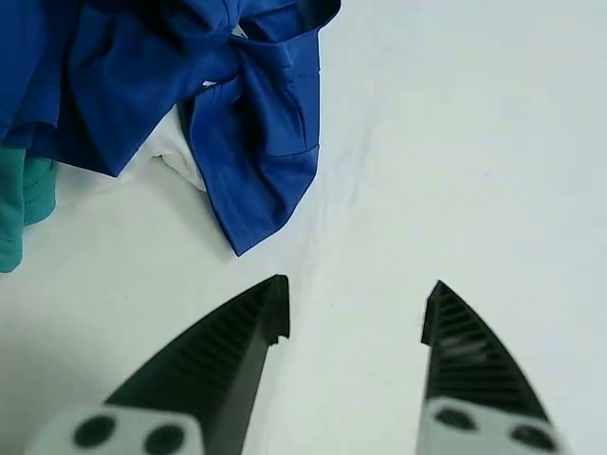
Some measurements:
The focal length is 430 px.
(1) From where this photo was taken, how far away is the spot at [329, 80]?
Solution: 312 millimetres
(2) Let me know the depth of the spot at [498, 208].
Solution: 349 millimetres
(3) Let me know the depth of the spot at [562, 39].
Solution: 391 millimetres
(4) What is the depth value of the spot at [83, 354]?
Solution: 245 millimetres
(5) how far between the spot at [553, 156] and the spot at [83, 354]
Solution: 388 millimetres
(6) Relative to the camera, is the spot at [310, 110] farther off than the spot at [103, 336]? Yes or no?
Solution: Yes
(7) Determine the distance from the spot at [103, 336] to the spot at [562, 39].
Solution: 445 millimetres
